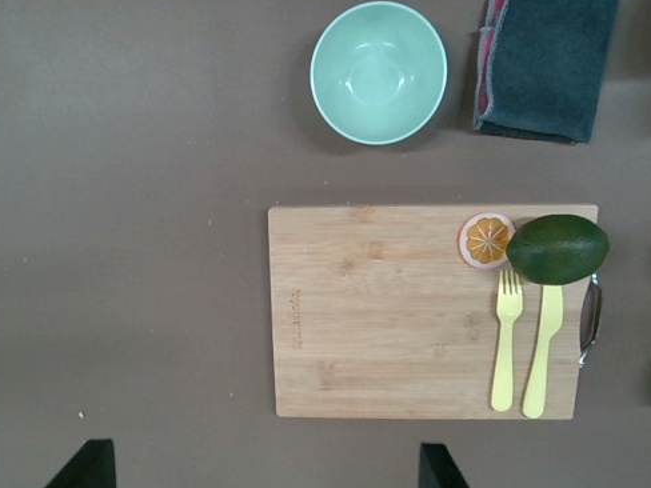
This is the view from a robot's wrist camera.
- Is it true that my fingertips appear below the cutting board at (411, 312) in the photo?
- yes
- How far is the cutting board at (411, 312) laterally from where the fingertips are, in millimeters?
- 126 mm right
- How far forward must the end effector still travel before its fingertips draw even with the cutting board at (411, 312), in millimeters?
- 383 mm
